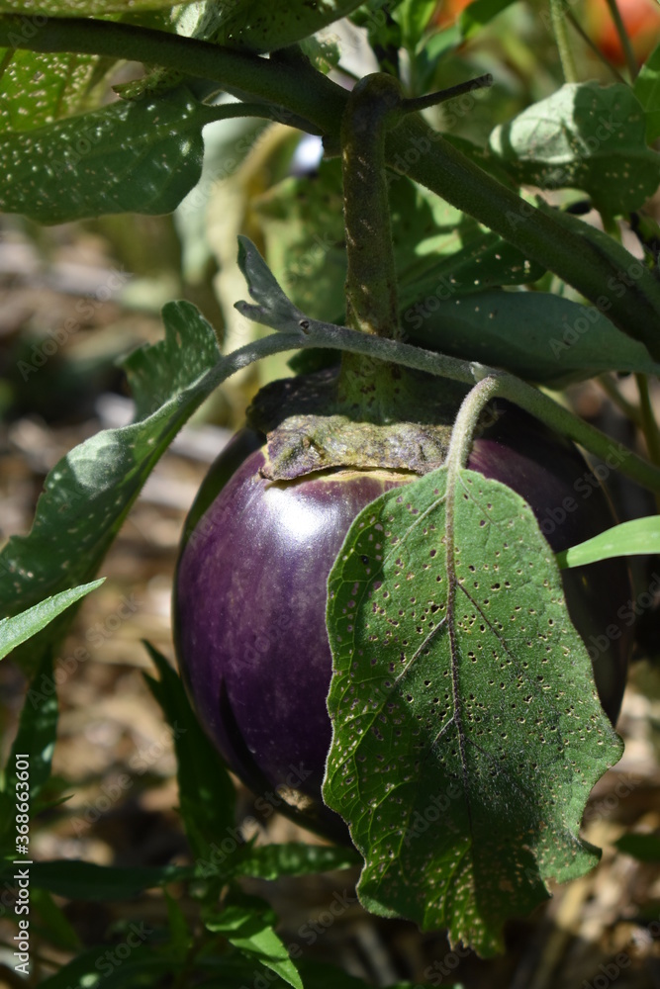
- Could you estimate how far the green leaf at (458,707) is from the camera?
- 39.2 cm
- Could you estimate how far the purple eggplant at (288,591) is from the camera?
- 40.5 cm
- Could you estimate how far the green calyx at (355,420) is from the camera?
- 42.4 cm
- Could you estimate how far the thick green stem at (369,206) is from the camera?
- 41.2 cm
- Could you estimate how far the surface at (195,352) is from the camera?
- 43.8 cm
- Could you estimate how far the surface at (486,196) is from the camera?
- 41.8 cm
